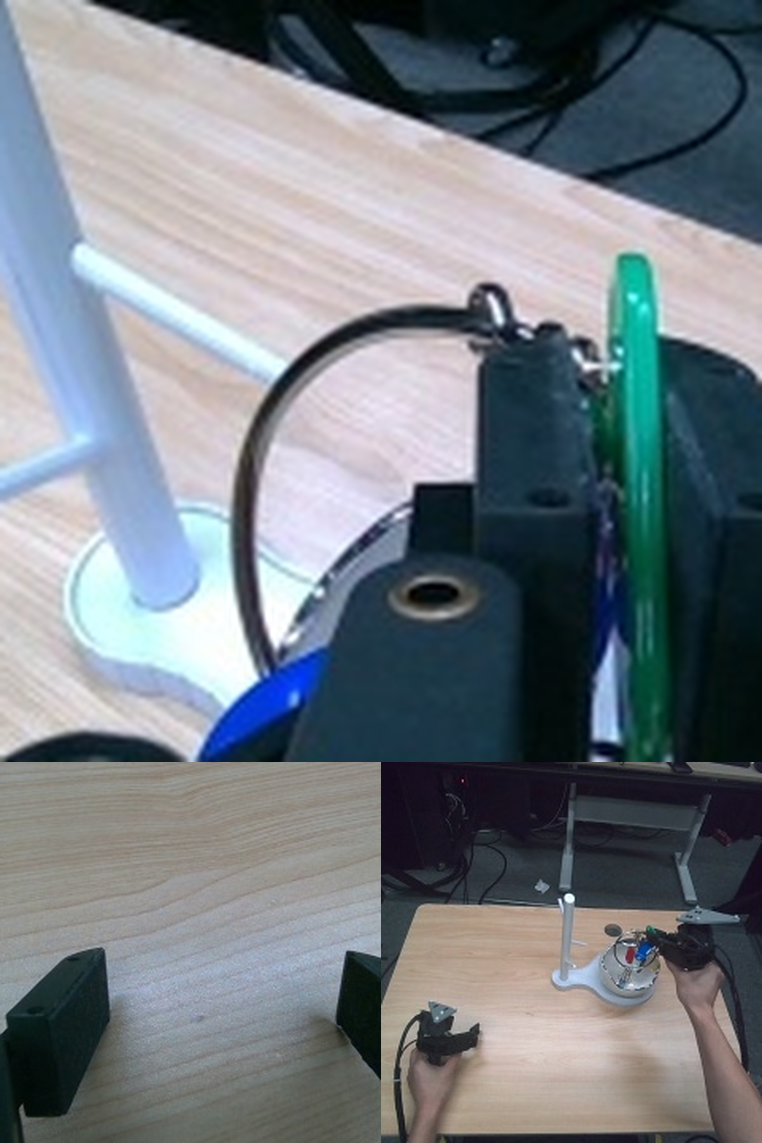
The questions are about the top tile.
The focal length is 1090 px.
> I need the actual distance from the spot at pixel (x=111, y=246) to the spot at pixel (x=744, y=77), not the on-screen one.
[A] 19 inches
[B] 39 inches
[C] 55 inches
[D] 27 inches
[C]
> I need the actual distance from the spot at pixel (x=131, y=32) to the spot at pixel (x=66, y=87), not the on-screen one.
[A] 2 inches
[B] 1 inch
[A]
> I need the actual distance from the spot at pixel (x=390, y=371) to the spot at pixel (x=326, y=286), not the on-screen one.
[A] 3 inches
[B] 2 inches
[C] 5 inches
[B]
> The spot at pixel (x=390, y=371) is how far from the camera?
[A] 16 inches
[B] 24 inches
[A]
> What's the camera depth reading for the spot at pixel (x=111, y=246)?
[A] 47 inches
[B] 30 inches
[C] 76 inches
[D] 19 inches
[D]
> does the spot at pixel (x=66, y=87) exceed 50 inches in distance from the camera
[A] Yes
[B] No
[B]
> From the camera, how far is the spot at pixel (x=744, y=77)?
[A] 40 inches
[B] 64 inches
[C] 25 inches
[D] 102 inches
[B]
